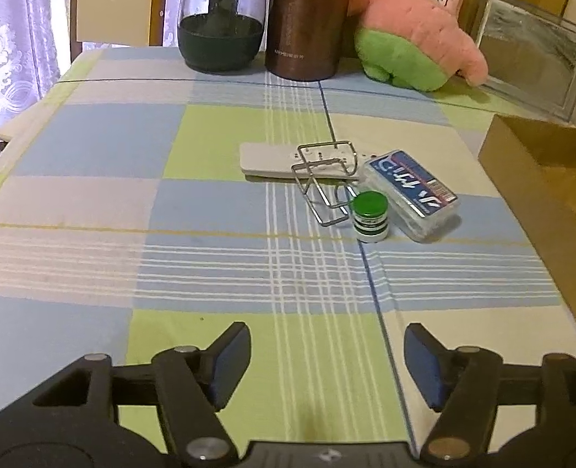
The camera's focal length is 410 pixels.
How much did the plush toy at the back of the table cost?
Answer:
I can't tell its price from the photo.
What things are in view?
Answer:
Wire frame, small jar, labelled packet, flat white item, dark bowl, brown cylinder, plush, clear container, cardboard box, tablecloth, black gripper.
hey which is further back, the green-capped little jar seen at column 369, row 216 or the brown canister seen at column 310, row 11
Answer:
The brown canister
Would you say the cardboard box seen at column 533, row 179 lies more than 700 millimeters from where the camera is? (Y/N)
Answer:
N
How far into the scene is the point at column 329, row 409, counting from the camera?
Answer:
234 millimeters
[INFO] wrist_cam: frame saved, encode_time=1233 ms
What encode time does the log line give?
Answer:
The log line gives an encode time of 1233 ms.
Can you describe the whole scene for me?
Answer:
A table covered with a striped and checked cloth holds a small group of items near its middle, including a wire frame, a little green-topped jar and a packet with a dark blue label. Behind them are a dark bowl, a brown cylinder and a pink and green plush, with a cardboard box at the right. Black gripper fingers reach in from the bottom edge.
